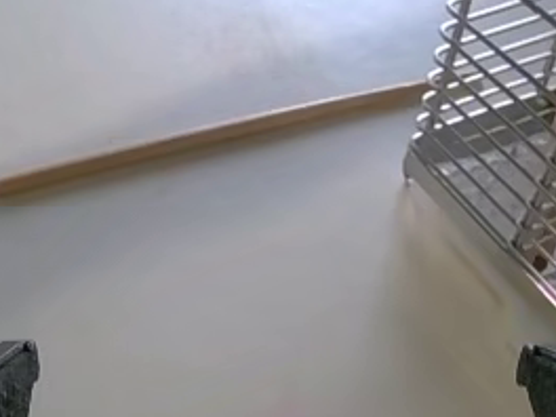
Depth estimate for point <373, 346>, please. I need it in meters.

0.310 m, roughly.

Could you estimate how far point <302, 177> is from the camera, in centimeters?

It's about 36.8 cm away.

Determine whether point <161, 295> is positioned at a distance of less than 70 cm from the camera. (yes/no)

Yes

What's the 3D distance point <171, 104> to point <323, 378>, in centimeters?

About 15.9 cm.

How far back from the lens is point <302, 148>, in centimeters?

About 38.1 cm.

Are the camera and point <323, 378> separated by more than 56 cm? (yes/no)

No

